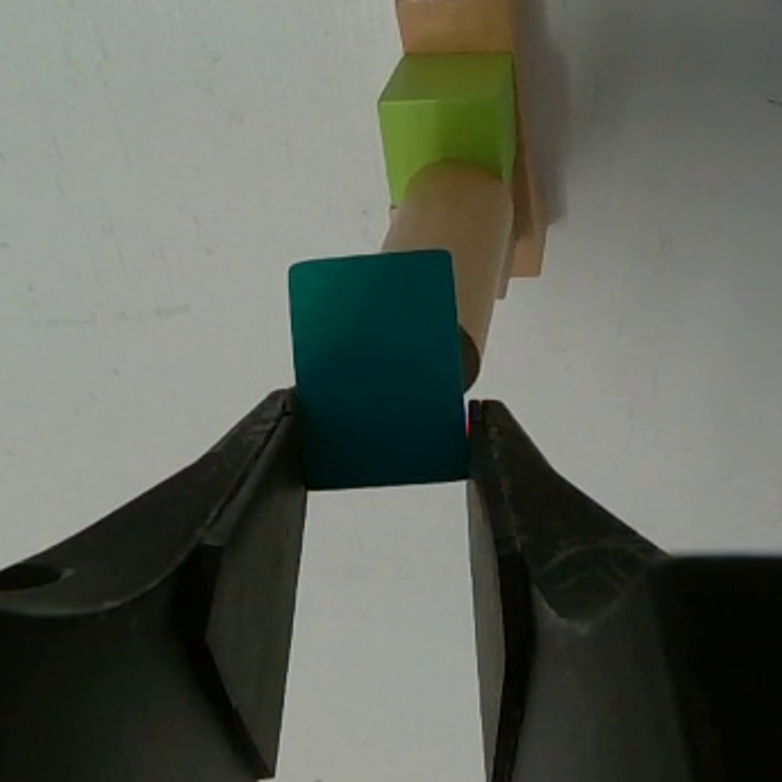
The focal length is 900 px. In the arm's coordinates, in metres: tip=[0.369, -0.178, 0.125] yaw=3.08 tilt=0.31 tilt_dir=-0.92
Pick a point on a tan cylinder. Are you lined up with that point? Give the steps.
Tan cylinder: at (455, 208)
Going straight down, the gripper lands at: (389, 417)
Error right in the picture ≈ 0.003 m
Error up in the picture ≈ 0.015 m
Picture right, in the arm's axes = (cos(yaw), sin(yaw)) = (cos(3.08), sin(3.08)) = (-0.998, 0.062)
Picture up, in the arm's axes = (-sin(yaw), cos(yaw)) = (-0.062, -0.998)
Move = error right × picture right + error up × picture up = 0.003 × (-0.998, 0.062) + 0.015 × (-0.062, -0.998) = (-0.004, -0.015) m
Target = tip + move = (0.369, -0.178) + (-0.004, -0.015) = (0.365, -0.193) m
Length of the move = √((-0.004)² + (-0.015)²) = 0.016 m
Lined up (within 0.02 m)? 0.016 < 0.02, so yes
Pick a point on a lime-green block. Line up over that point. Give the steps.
Lime-green block: at (446, 105)
Going straight down, the gripper lands at: (389, 417)
Error right in the picture ≈ -0.002 m
Error up in the picture ≈ 0.029 m
Picture right, in the arm's axes = (cos(yaw), sin(yaw)) = (cos(3.08), sin(3.08)) = (-0.998, 0.062)
Picture up, in the arm's axes = (-sin(yaw), cos(yaw)) = (-0.062, -0.998)
Move = error right × picture right + error up × picture up = -0.002 × (-0.998, 0.062) + 0.029 × (-0.062, -0.998) = (0.000, -0.029) m
Target = tip + move = (0.369, -0.178) + (0.000, -0.029) = (0.369, -0.207) m
Length of the move = √(0.000² + (-0.029)²) = 0.029 m
Lined up before the move (within 0.02 m)? 0.029 ≥ 0.02, so no
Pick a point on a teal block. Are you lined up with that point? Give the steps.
Teal block: at (376, 319)
Going straight down, the gripper lands at: (389, 417)
Error right in the picture ≈ -0.002 m
Error up in the picture ≈ 0.018 m
Picture right, in the arm's axes = (cos(yaw), sin(yaw)) = (cos(3.08), sin(3.08)) = (-0.998, 0.062)
Picture up, in the arm's axes = (-sin(yaw), cos(yaw)) = (-0.062, -0.998)
Move = error right × picture right + error up × picture up = -0.002 × (-0.998, 0.062) + 0.018 × (-0.062, -0.998) = (0.001, -0.018) m
Target = tip + move = (0.369, -0.178) + (0.001, -0.018) = (0.370, -0.196) m
Length of the move = √(0.001² + (-0.018)²) = 0.018 m
Lined up (within 0.02 m)? 0.018 < 0.02, so yes
